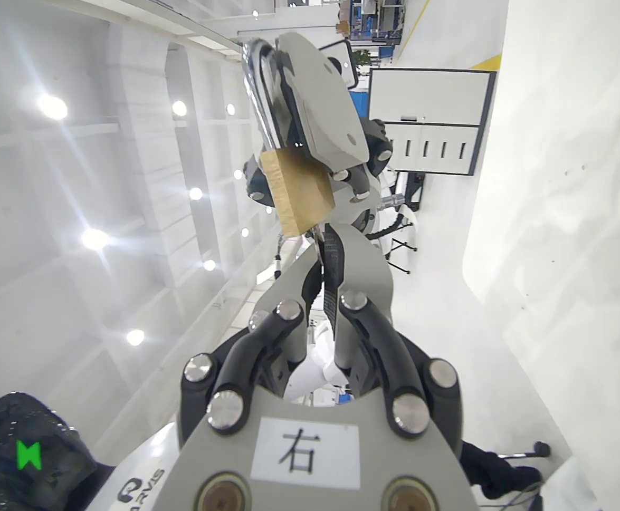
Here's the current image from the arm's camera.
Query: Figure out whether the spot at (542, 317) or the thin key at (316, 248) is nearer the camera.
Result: the thin key at (316, 248)
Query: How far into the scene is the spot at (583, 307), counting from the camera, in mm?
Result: roughly 251 mm
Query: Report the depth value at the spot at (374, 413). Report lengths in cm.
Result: roughly 7.3 cm
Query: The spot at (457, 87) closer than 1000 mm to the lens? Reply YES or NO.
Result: NO
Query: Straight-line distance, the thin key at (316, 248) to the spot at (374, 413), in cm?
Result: roughly 8.5 cm
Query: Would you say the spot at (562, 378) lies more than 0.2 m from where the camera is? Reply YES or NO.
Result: YES
